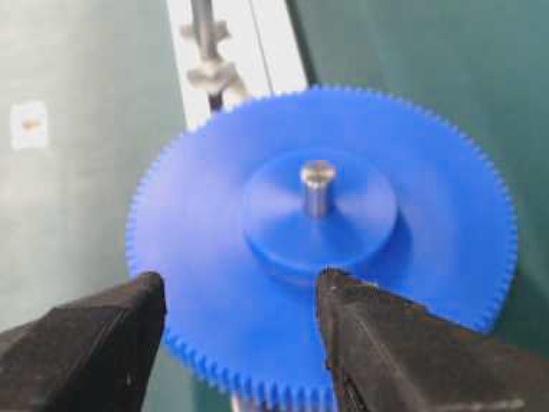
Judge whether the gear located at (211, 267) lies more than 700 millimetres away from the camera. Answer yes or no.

No.

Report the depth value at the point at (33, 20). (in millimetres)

About 527 millimetres.

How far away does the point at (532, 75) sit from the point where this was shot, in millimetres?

About 478 millimetres.

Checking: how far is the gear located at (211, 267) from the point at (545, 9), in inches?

About 10.4 inches.

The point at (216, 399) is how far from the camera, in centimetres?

About 36.8 centimetres.

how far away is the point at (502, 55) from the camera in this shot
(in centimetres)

About 48.8 centimetres.

